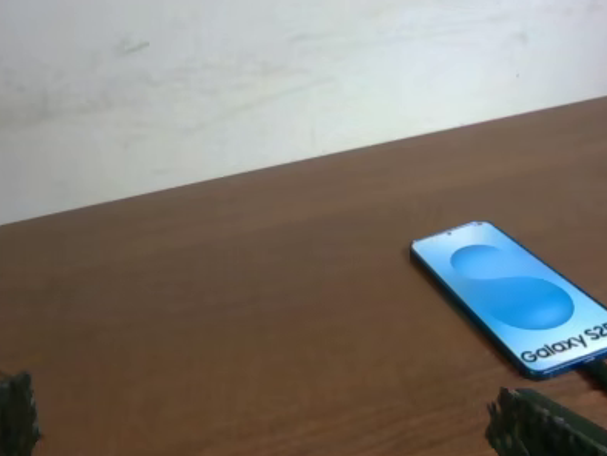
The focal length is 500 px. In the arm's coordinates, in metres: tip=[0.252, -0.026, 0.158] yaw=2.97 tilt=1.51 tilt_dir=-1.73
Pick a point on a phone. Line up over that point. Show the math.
Phone: at (547, 324)
Spot straight below the gripper: below the image
Error right in the image ≈ 0.150 m
Error up in the image ≈ 0.183 m
Image right, in the arm's axes = (cos(yaw), sin(yaw)) = (cos(2.97), sin(2.97)) = (-0.985, 0.171)
Image up, in the arm's axes = (-sin(yaw), cos(yaw)) = (-0.171, -0.985)
Move = error right × image right + error up × image up = 0.150 × (-0.985, 0.171) + 0.183 × (-0.171, -0.985) = (-0.179, -0.155) m
New position = tip + move = (0.252, -0.026) + (-0.179, -0.155) = (0.073, -0.181) m
Distance to move = √((-0.179)² + (-0.155)²) = 0.237 m
Lined up before moving (within 0.02 m)? 0.237 ≥ 0.02, so no
